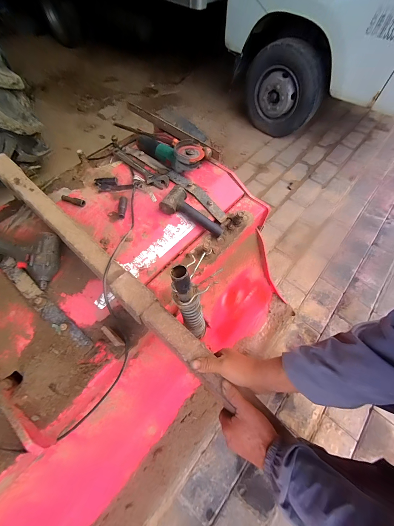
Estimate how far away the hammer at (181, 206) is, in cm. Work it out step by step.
Opposite edges: (171, 189), (219, 237)
Real span parallel to the image plane ≈ 22.1 cm
Span in the image = √((219 − 171)² + (237 − 189)²) = 68 px
Focal length ≈ 230 px
Depth = focal length × real span ÷ span in the image = 230 × 22.1 ÷ 68 = 74.8 cm
